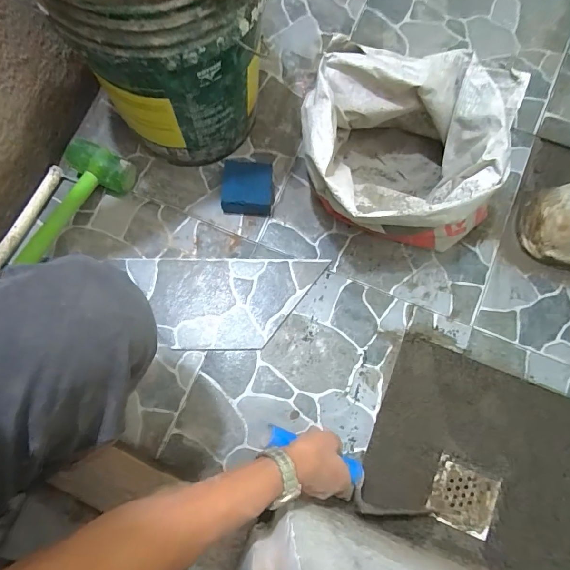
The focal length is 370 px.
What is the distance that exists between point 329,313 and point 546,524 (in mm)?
457

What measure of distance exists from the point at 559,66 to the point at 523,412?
66.1 cm

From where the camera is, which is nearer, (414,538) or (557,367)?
(414,538)

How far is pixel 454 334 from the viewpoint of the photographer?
0.642 metres

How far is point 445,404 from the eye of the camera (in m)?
0.612

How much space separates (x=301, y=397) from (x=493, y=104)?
0.516 meters

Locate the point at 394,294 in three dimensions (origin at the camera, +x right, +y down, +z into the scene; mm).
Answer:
(186, 19, 656)

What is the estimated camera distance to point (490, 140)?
55.3 centimetres

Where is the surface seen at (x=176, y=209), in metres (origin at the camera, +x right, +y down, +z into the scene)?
(-0.200, -0.135, 0.681)

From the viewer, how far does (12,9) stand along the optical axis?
1.694ft

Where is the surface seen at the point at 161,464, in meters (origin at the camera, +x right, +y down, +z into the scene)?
(-0.192, 0.278, 0.553)

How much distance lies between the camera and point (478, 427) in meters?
0.606

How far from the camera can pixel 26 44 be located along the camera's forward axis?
558 millimetres

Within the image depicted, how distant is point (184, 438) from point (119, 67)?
51.7 cm

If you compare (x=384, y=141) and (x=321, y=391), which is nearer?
(x=321, y=391)

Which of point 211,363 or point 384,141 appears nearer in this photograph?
point 211,363

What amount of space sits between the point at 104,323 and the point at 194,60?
1.127ft

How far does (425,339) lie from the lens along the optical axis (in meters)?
0.639

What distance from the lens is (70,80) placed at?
2.154 ft

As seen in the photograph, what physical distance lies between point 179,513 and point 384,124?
66.3 centimetres

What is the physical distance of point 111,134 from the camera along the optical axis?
0.718m
